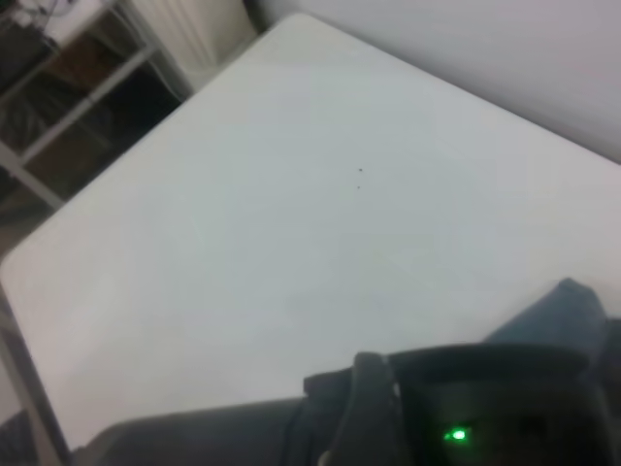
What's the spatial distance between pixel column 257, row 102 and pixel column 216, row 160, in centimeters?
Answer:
Roughly 10.3 centimeters.
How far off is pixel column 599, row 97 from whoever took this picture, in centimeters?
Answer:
Roughly 57.0 centimeters.
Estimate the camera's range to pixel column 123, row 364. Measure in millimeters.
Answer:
Roughly 670 millimeters.
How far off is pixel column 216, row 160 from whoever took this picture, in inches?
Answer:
Roughly 30.8 inches.
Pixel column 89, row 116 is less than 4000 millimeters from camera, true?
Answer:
Yes.
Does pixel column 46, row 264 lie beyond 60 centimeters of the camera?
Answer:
Yes.
